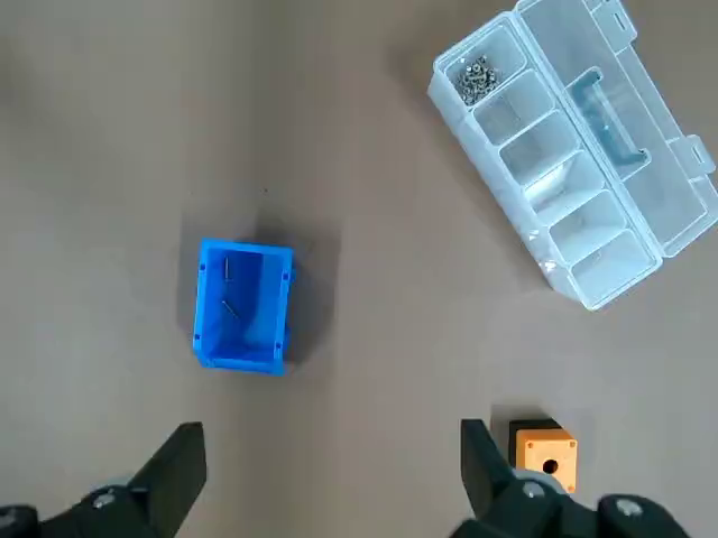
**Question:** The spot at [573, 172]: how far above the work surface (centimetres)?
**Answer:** 4.6 centimeters.

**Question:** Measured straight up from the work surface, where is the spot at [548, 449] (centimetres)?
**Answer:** 6.3 centimeters.

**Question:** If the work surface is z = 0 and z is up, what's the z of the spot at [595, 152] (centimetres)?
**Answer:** 8.9 centimeters.

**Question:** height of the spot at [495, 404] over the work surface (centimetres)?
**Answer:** 0.0 centimeters.

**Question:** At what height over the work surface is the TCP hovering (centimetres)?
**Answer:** 46.0 centimeters.

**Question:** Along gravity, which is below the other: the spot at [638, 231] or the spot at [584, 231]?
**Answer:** The spot at [584, 231].

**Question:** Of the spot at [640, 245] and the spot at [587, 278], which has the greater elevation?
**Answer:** The spot at [640, 245].

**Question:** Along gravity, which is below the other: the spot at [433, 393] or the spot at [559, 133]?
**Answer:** The spot at [433, 393].

